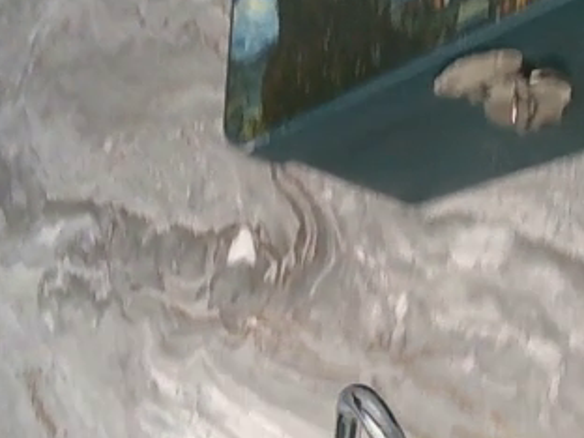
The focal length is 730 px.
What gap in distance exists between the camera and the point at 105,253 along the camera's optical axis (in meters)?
0.444

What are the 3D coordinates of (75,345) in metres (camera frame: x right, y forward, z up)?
(-0.124, 0.445, -0.074)

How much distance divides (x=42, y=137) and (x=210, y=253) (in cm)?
27.3

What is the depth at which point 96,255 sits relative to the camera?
454 mm

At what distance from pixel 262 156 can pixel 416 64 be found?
0.063 meters

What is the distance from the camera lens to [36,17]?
0.662 m

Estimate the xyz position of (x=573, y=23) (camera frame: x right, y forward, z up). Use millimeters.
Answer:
(58, 146, 41)

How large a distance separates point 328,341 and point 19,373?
295 mm

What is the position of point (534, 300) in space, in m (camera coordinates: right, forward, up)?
(0.072, 0.211, -0.024)

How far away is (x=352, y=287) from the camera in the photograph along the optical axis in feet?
0.902

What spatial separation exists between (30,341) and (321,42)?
1.206 ft

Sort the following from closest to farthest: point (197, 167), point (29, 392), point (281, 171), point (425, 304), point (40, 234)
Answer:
point (425, 304)
point (281, 171)
point (197, 167)
point (29, 392)
point (40, 234)

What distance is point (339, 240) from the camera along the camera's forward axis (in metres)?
0.287

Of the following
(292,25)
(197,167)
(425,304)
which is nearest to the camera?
(292,25)

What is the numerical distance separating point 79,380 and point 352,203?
22.5cm

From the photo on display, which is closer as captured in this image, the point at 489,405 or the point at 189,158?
the point at 489,405

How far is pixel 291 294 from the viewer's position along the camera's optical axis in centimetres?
30.2

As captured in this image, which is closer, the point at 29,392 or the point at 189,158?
the point at 189,158

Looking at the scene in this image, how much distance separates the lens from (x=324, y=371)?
0.904ft

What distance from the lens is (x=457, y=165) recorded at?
0.720 ft

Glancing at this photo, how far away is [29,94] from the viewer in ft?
2.046

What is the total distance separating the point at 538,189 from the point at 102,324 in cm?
28.2

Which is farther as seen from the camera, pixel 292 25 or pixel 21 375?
pixel 21 375
